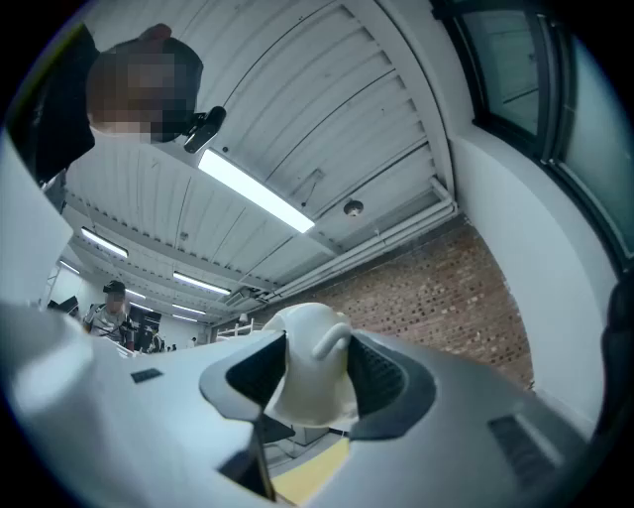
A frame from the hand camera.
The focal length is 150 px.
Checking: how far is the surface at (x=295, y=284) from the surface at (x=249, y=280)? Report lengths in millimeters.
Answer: Approximately 1101 millimeters.
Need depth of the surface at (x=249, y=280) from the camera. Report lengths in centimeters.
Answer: Approximately 291.8 centimeters.
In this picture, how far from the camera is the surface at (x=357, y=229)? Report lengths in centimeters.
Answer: Approximately 213.6 centimeters.
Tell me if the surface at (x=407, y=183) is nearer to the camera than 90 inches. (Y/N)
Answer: Y.
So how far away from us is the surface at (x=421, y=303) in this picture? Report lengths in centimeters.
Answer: Approximately 150.7 centimeters.
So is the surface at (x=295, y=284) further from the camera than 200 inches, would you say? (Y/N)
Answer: N.
